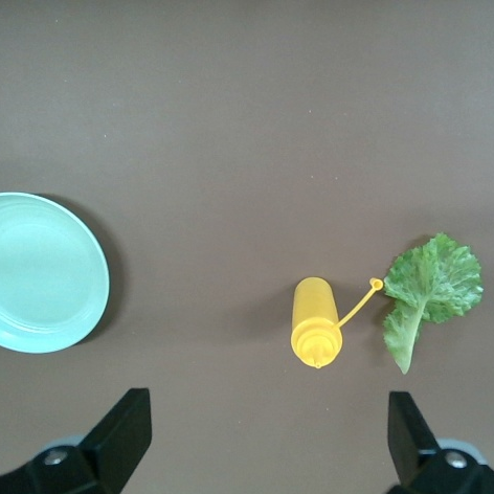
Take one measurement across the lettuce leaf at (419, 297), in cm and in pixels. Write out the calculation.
Real size ≈ 14.5 cm
Edge pixels: (384, 332), (469, 249)
Apparent size = √((469 - 384)² + (332 - 249)²) = 119 px
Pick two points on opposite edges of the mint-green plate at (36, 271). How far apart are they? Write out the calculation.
Real size ≈ 19.6 cm
Edge pixels: (35, 196), (35, 352)
Apparent size = 352 - 196 = 156 px
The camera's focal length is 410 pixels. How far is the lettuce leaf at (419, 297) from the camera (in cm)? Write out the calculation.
Distance from the camera = focal length · real size / apparent size = 410 · 14.5 / 119 = 50.0 cm
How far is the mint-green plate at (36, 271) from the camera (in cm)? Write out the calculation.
Distance from the camera = focal length · real size / apparent size = 410 · 19.6 / 156 = 51.5 cm
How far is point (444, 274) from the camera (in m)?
0.49
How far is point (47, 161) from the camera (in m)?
0.47
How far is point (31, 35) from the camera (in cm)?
44.4
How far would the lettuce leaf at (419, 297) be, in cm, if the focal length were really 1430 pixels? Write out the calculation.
Distance from the camera = focal length · real size / apparent size = 1430 · 14.5 / 119 = 174.2 cm
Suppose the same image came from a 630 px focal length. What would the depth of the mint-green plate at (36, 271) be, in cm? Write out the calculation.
Distance from the camera = focal length · real size / apparent size = 630 · 19.6 / 156 = 79.2 cm
